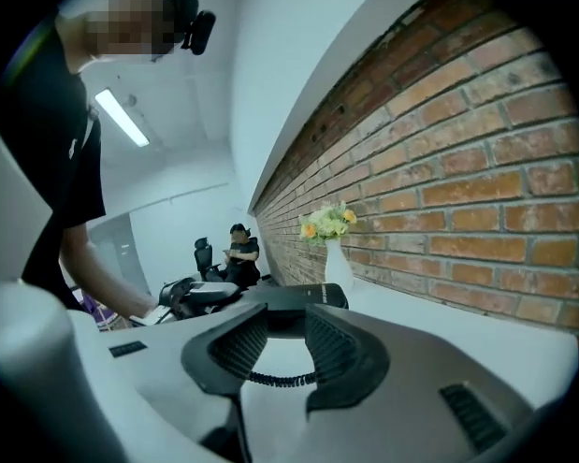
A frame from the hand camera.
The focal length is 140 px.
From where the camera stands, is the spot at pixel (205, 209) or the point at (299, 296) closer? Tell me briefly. Should be the point at (299, 296).
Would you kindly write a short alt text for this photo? A wide-angle view past a gripper's black jaws shows a white tabletop beside a wall, with people nearby.
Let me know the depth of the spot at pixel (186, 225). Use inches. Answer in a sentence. That's 90.2 in.
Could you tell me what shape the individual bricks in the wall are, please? Rectangular
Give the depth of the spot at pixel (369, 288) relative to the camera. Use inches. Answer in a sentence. I'd say 17.1 in.
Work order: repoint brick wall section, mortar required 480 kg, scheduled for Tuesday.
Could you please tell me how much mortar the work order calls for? 480 kg
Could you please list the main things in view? Gripper, table, flower vase, brick wall, two people
